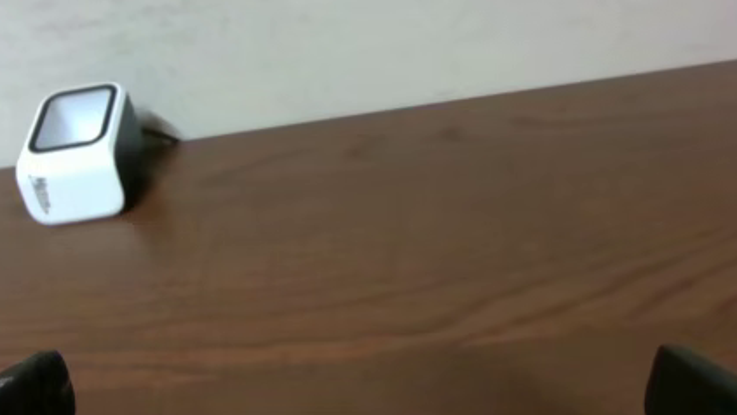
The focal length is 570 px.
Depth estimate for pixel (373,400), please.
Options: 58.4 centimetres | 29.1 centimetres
29.1 centimetres
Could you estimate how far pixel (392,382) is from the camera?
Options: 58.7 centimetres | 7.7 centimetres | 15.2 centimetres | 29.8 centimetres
29.8 centimetres
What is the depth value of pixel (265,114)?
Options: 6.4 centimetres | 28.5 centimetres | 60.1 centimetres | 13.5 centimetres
60.1 centimetres
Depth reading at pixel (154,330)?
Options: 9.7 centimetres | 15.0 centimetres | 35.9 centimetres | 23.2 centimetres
35.9 centimetres
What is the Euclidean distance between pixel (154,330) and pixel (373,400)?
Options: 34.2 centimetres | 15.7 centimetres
15.7 centimetres
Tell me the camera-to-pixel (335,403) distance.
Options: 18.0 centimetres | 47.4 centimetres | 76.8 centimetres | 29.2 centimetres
29.2 centimetres
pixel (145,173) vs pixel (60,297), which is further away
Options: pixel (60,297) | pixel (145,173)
pixel (145,173)
